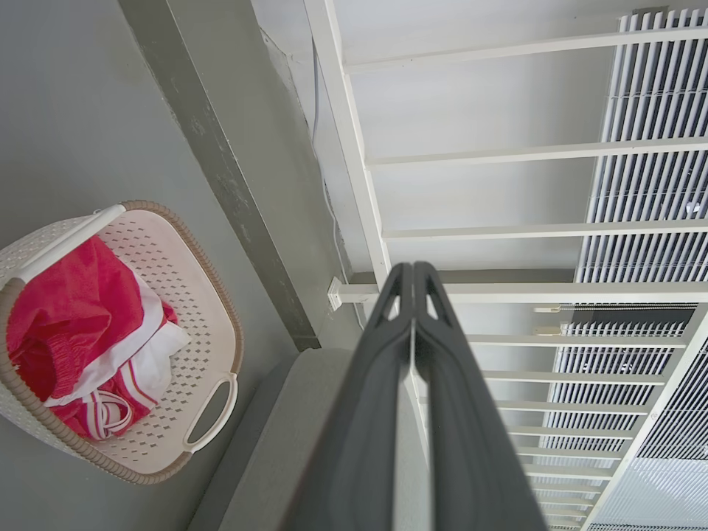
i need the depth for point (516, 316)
approx. 1.112 meters

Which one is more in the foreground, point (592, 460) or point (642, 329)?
point (642, 329)

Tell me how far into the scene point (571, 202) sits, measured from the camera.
approx. 0.948 meters

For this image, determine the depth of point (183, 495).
approx. 0.617 meters

